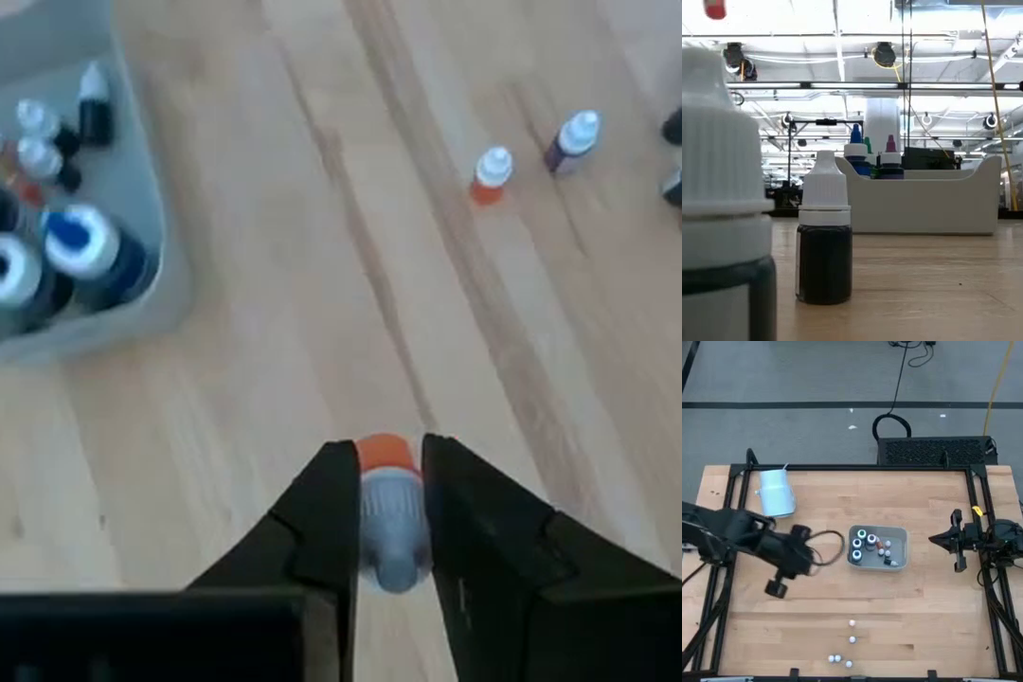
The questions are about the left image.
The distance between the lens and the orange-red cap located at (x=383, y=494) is 9.9cm.
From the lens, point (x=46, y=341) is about 28.1cm away.
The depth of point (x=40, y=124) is 34.8cm.
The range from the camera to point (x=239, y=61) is 37.5cm.
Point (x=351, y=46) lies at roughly 37.3cm from the camera.
